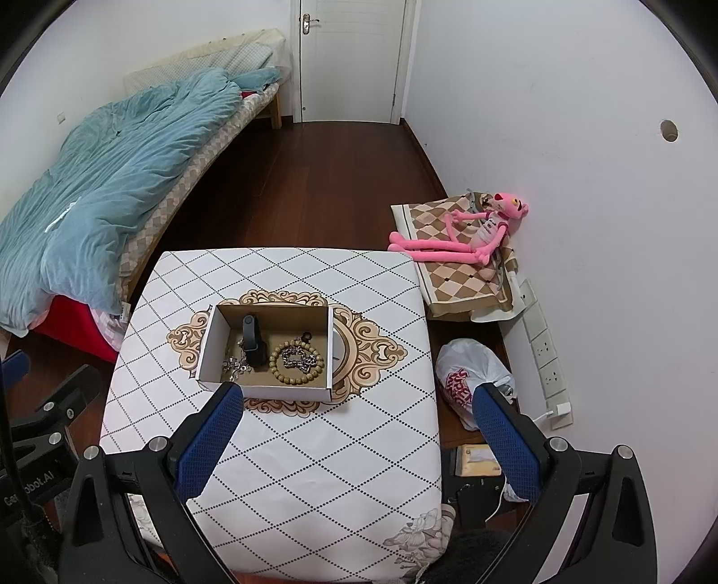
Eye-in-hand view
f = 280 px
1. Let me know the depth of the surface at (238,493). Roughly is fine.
12 in
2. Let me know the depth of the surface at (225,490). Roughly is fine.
12 in
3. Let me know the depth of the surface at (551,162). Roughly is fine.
21 in
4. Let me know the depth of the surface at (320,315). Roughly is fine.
16 in
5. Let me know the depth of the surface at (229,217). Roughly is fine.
50 in
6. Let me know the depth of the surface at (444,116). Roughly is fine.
47 in
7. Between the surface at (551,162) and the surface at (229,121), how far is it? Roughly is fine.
52 in
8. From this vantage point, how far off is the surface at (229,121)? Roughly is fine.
39 in
